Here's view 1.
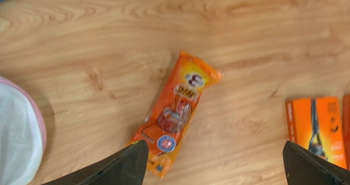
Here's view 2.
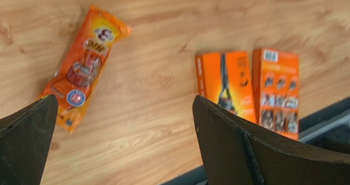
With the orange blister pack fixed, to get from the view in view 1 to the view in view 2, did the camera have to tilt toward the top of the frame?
No.
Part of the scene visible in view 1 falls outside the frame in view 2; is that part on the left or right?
Left.
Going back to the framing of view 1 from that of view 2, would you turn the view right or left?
Left.
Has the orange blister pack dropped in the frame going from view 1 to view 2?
No.
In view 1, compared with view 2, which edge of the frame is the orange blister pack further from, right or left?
Left.
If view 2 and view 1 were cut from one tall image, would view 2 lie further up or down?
Down.
